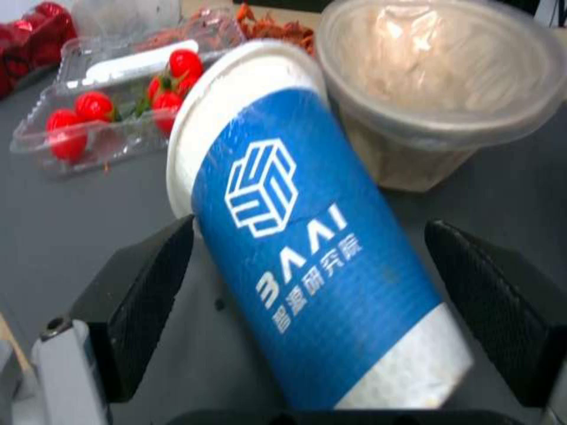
### what is distance between the spot at pixel (270, 209) and the spot at pixel (318, 306)
(Unit: cm) Answer in JSON.
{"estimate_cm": 3.1}

### Quick sanity check: the spot at pixel (270, 209) more than 30cm out from the camera? Answer in JSON.
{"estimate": false}

### I want to know how far the spot at pixel (485, 125) is from the camera. (Unit: cm) Answer in JSON.
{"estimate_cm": 13.4}

### what is the distance from camera to the spot at pixel (13, 284) minus the distance to the spot at pixel (127, 324)
(Unit: cm) Answer in JSON.
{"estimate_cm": 10.9}

### How far back from the lens is the spot at pixel (318, 306) (cm)? Answer in JSON.
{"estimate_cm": 9.0}

### How far does the spot at pixel (495, 259) lie from the point of view of this shot (cm)? Answer in JSON.
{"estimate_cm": 8.8}

